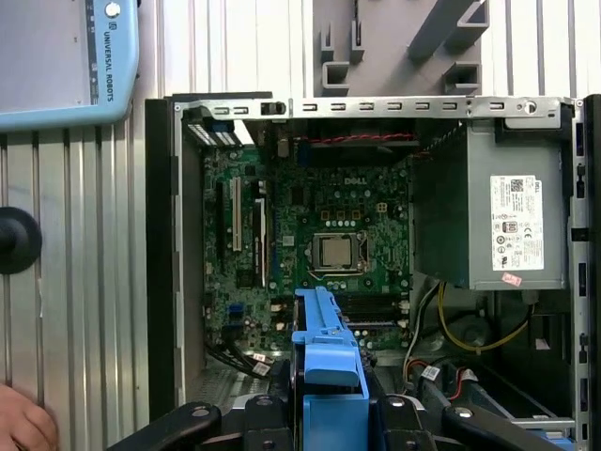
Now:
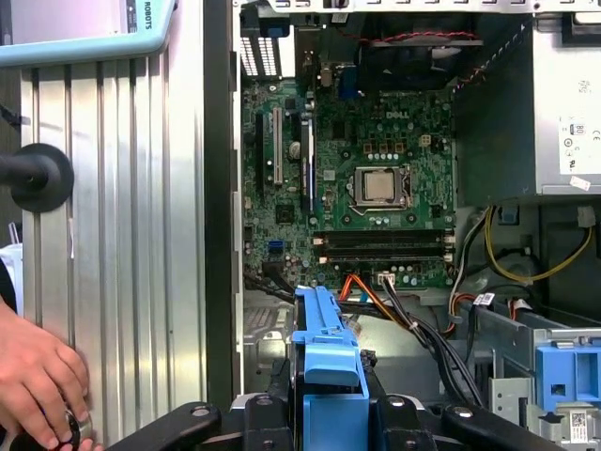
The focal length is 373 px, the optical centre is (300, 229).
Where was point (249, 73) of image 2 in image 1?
[208, 143]
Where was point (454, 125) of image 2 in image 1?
[412, 189]
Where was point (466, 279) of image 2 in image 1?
[422, 340]
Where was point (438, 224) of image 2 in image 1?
[394, 288]
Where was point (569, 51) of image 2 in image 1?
[501, 150]
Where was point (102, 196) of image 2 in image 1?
[69, 258]
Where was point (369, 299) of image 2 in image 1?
hidden
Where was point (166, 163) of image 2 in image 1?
[131, 227]
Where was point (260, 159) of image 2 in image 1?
[220, 225]
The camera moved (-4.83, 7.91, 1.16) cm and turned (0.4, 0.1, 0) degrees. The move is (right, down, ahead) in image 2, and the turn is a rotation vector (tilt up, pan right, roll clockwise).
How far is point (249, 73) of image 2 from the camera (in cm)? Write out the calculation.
Match in image 1: (208, 143)
Lens distortion: small
Without the rotation = (208, 143) rotated by (-0.4, -0.1, 0) degrees = (207, 146)
Shift in y = 146 - 73 = 73 px
Pixels from centre = 146 - 229 = -83 px
Depth = (focal length · move down - pixels from centre · move ahead) / shift = (373 · 7.91 - (-83) · 1.16) / 73 = (2950.43 - (-96.28)) / 73 = 3046.71 / 73 = 41.7 cm
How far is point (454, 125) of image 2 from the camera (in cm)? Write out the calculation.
Match in image 1: (412, 189)
Lens distortion: small
Without the rotation = (412, 189) rotated by (-0.4, -0.1, 0) degrees = (411, 192)
Shift in y = 192 - 125 = 67 px
Pixels from centre = 192 - 229 = -37 px
Depth = (focal length · move down - pixels from centre · move ahead) / shift = (373 · 7.91 - (-37) · 1.16) / 67 = (2950.43 - (-42.92)) / 67 = 2993.35 / 67 = 44.7 cm
